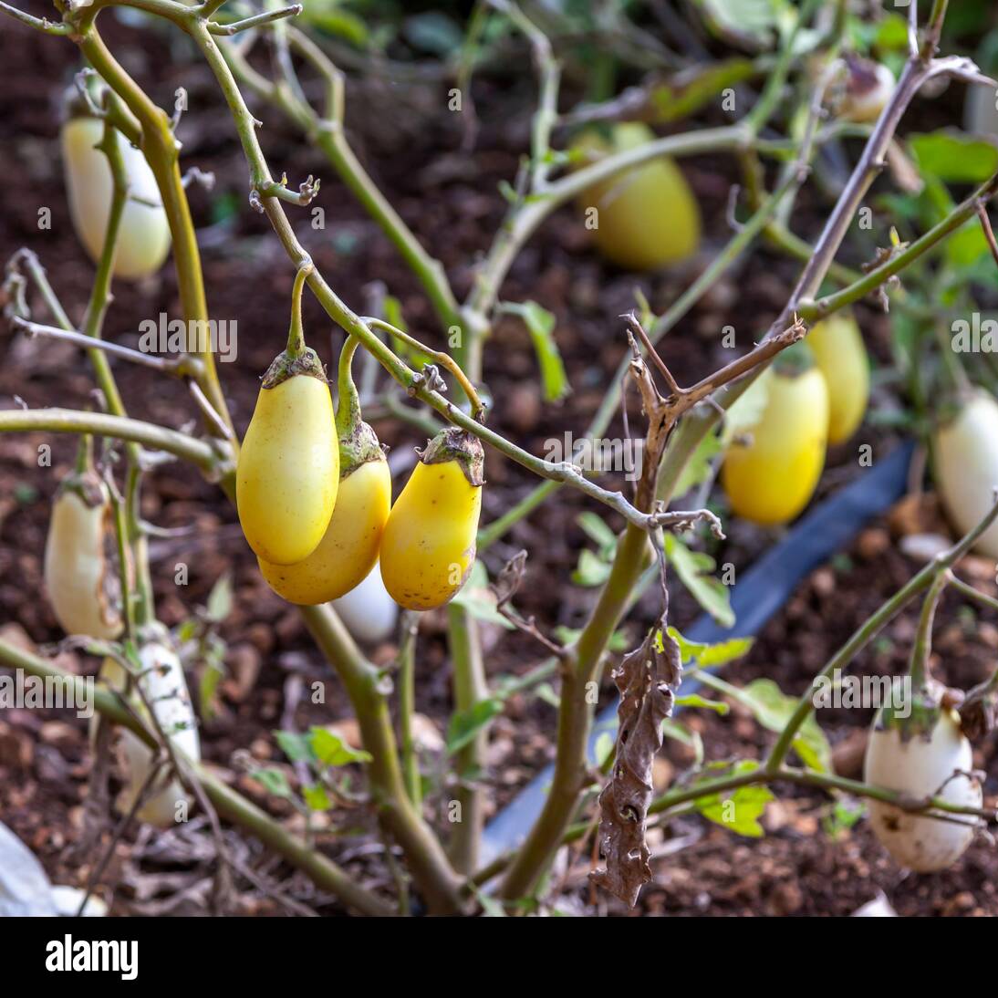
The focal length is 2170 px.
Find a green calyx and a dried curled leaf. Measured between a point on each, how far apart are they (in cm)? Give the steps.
Green calyx: pixel (352, 419), depth ≈ 57.2 cm
Dried curled leaf: pixel (635, 764), depth ≈ 58.2 cm
Gap in the image plane ≈ 11.9 cm
Depth gap = 58.2 - 57.2 = 1.0 cm
Straight-line distance = √(gap in the image plane² + depth gap²) = √(11.9² + 1.0²) = 11.9 cm
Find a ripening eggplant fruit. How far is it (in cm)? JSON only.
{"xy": [289, 455], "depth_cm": 54.7}
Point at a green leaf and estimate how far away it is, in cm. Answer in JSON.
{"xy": [689, 90], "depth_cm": 106.0}
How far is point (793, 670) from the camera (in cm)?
97.4
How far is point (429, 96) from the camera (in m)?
1.457
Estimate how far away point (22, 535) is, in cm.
101.8
